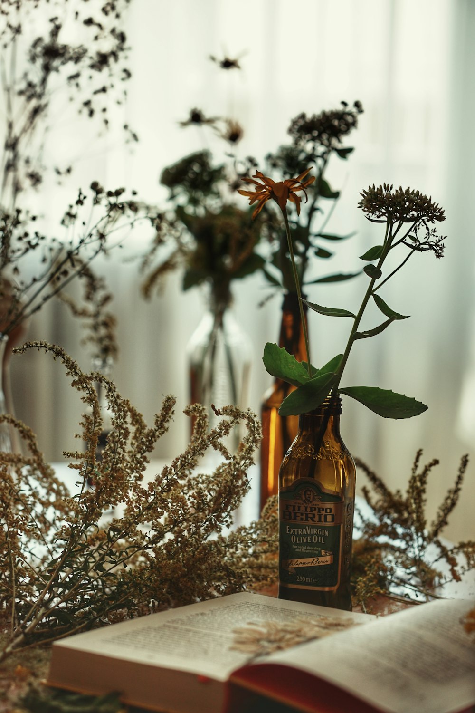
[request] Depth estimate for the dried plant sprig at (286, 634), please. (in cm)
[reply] 77.3
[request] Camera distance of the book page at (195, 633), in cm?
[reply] 77.7
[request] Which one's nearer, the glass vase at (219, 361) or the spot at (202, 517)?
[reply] spot at (202, 517)
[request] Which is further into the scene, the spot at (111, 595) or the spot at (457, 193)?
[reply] spot at (457, 193)
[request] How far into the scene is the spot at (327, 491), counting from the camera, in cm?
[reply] 85.5
